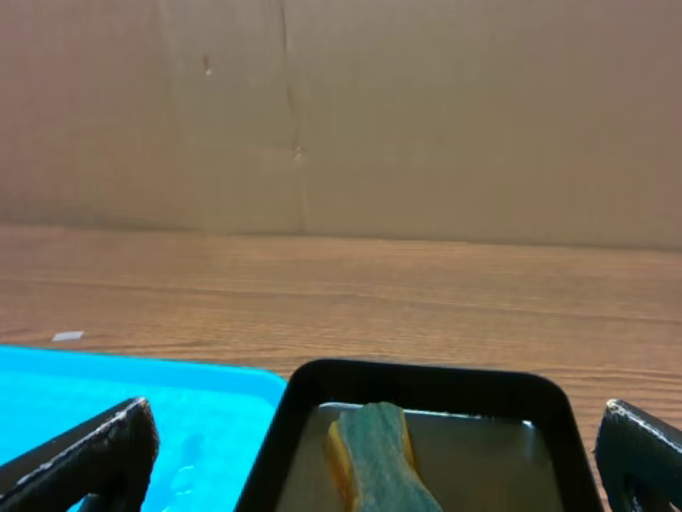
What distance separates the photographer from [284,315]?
47.6cm

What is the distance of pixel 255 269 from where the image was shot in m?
0.570

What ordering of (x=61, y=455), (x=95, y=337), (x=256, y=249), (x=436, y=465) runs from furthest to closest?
(x=256, y=249) → (x=95, y=337) → (x=436, y=465) → (x=61, y=455)

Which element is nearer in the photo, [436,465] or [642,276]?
[436,465]

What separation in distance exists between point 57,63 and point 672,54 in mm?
737

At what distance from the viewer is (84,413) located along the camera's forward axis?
14.11 inches

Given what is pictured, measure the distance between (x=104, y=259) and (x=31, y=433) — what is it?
1.011ft

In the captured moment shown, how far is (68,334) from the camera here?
0.461m

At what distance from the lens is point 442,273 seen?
1.775ft

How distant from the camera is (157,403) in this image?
36.5 centimetres

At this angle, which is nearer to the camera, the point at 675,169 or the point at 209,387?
the point at 209,387

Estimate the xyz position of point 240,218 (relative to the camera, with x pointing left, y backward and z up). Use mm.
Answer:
(141, -669, 54)

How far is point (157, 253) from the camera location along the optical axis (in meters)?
0.626

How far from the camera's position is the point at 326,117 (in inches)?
22.75

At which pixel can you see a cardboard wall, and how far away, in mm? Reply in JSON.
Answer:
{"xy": [378, 115], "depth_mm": 565}

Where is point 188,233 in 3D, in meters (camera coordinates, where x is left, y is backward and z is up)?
(0.220, -0.683, 0.032)

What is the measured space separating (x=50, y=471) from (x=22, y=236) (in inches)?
29.78

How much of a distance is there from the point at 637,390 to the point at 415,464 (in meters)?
0.197
